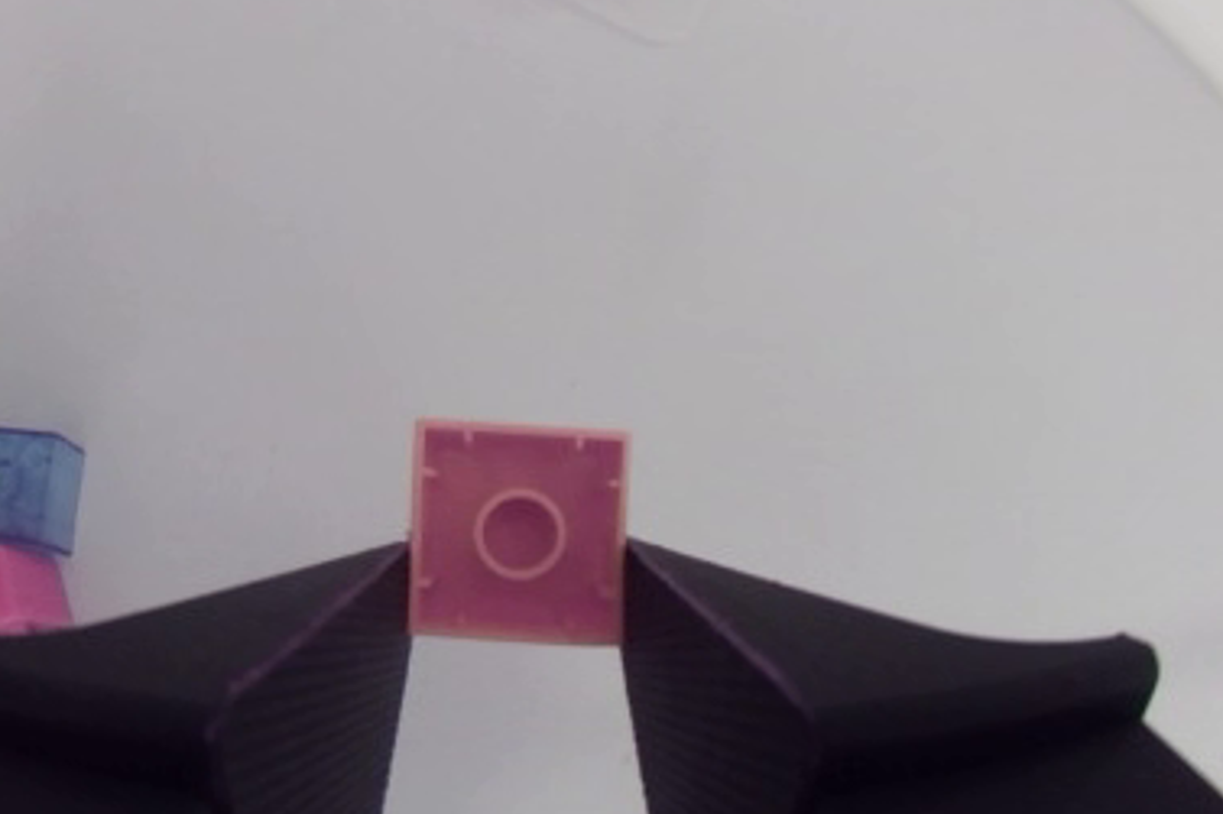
Is it true that the blue brick at (24,465) is anywhere but the right half of the image?
=> Yes
Is the pink brick at (514,484)'s center x pixel coordinate less than the blue brick at (24,465)'s?
=> No
Moving at the same steady speed straight from the camera, which could the gripper reach first, the pink brick at (514,484) or the blue brick at (24,465)?
=> The pink brick
